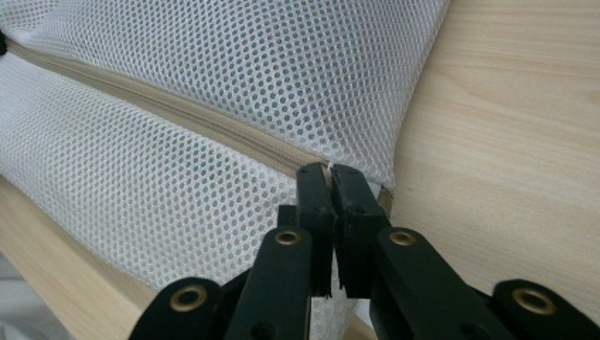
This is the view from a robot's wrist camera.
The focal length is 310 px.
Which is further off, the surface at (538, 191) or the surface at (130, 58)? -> the surface at (130, 58)
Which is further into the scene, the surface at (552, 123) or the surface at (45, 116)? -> the surface at (45, 116)
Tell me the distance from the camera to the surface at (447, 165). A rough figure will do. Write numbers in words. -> seventeen centimetres
